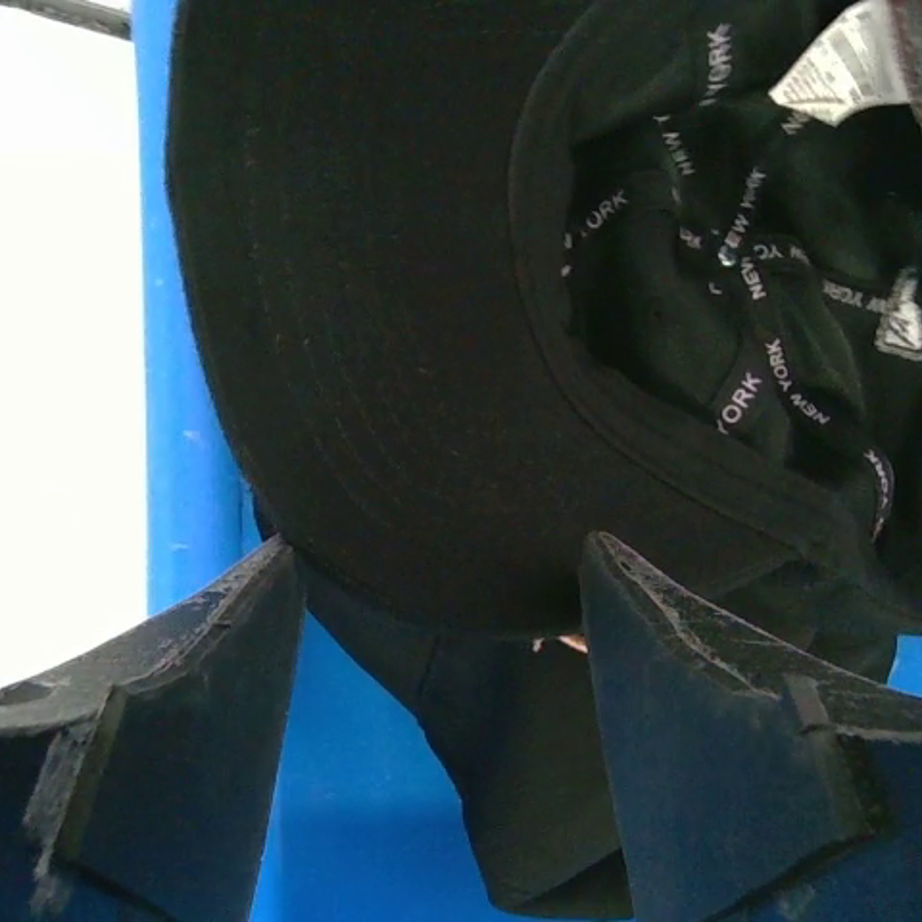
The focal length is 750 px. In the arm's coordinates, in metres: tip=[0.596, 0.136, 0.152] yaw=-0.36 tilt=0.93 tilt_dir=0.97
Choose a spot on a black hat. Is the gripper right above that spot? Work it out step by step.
Black hat: pixel (456, 392)
Where the gripper would land: (439, 544)
Error right in the picture ≈ 0.005 m
Error up in the picture ≈ 0.031 m
Picture right, in the arm's axes = (cos(yaw), sin(yaw)) = (cos(-0.36), sin(-0.36)) = (0.936, -0.352)
Picture up, in the arm's axes = (-sin(yaw), cos(yaw)) = (0.352, 0.936)
Move = error right · picture right + error up · picture up = 0.005 · (0.936, -0.352) + 0.031 · (0.352, 0.936) = (0.016, 0.027) m
Goal = tip + move = (0.596, 0.136) + (0.016, 0.027) = (0.612, 0.163) m
Distance to move = √(0.016² + 0.027²) = 0.031 m
Lined up (within 0.02 m)? 0.031 ≥ 0.02, so no
